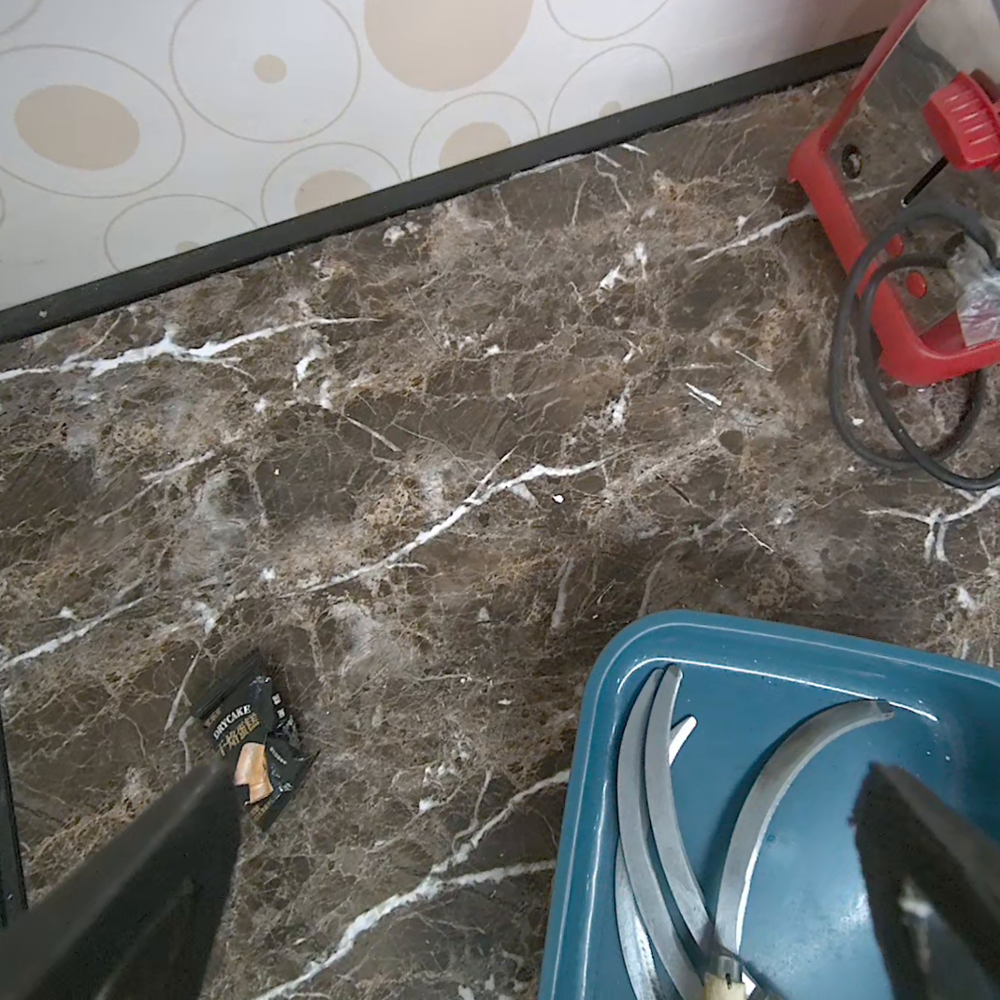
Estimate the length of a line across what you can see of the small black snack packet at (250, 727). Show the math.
Real span ≈ 7.5 cm
Edges: (222, 678), (290, 799)
Span in the image = √((290 - 222)² + (799 - 678)²) = 139 px
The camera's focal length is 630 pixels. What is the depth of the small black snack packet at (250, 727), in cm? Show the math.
Depth = focal length · real span / span in the image = 630 · 7.5 / 139 = 34.0 cm
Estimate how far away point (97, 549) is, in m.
0.398
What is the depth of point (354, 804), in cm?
36.6
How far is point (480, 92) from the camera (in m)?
0.439
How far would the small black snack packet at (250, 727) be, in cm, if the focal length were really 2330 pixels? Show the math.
Depth = focal length · real span / span in the image = 2330 · 7.5 / 139 = 125.7 cm
